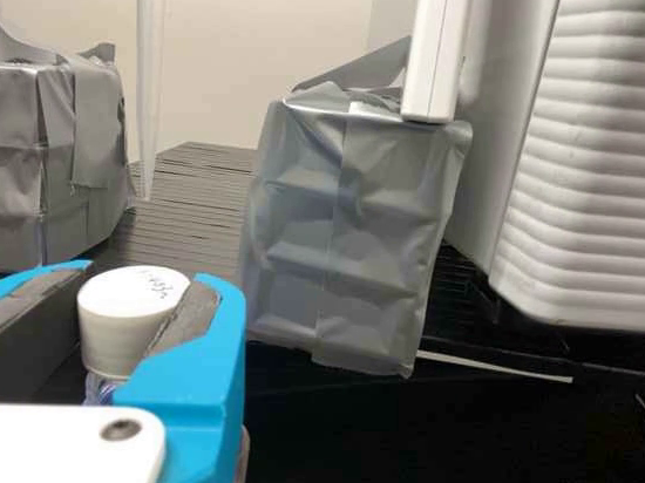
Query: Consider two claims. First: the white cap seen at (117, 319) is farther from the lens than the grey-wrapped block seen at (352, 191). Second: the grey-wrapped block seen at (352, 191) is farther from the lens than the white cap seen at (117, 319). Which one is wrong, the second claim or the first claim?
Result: the first claim
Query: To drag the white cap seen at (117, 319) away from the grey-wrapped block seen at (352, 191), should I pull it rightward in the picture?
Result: no
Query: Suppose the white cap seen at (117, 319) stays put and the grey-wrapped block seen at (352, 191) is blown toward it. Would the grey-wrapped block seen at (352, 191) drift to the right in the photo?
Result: no
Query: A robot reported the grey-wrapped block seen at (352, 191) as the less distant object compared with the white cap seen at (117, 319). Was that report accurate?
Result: no
